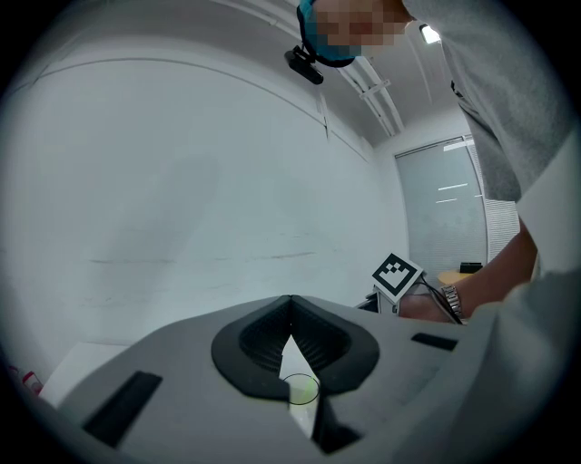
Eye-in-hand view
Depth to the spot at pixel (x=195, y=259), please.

The spot at pixel (x=195, y=259) sits about 44 centimetres away.

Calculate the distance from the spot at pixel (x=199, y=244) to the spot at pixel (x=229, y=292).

23 centimetres

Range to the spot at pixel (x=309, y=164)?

That's 86 centimetres.

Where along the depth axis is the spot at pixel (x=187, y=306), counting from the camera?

Roughly 40 centimetres from the viewpoint.

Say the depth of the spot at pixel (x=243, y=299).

The camera is 54 centimetres from the spot at pixel (x=243, y=299).

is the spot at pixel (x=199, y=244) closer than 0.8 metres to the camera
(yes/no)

yes

